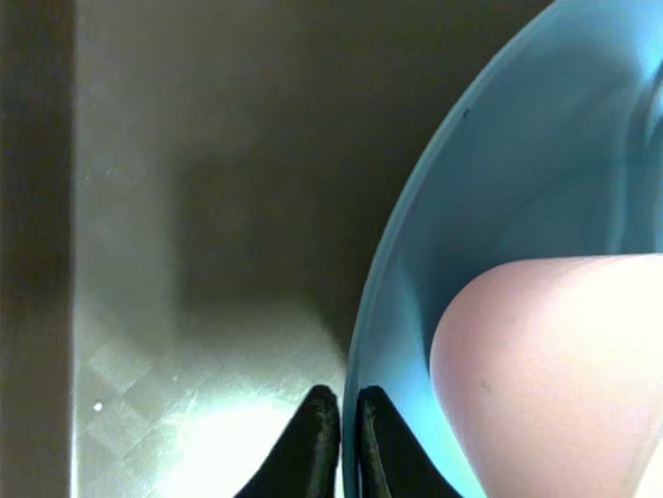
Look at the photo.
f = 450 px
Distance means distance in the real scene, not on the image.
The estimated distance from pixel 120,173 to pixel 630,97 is 0.136 meters.
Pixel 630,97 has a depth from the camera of 0.117 meters.
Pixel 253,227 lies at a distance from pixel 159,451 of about 0.066 meters.
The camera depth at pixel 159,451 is 0.123 meters.
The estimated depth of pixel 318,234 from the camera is 0.125 meters.
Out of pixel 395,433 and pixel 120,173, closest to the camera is pixel 395,433.
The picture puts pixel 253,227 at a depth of 0.122 meters.
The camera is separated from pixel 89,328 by 0.118 meters.
